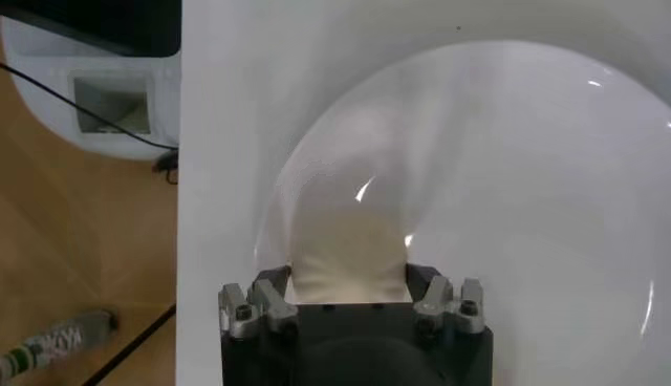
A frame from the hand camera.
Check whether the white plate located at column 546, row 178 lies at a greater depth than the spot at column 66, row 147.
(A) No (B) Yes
(A) No
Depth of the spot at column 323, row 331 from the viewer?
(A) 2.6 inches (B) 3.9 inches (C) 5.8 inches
(C) 5.8 inches
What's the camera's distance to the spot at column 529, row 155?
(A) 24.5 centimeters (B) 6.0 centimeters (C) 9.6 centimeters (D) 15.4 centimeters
(A) 24.5 centimeters
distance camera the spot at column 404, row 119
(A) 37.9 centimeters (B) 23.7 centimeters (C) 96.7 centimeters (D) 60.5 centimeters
(B) 23.7 centimeters
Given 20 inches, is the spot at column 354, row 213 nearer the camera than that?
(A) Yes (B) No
(A) Yes
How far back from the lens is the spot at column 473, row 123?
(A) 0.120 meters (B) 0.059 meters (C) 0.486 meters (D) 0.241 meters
(D) 0.241 meters
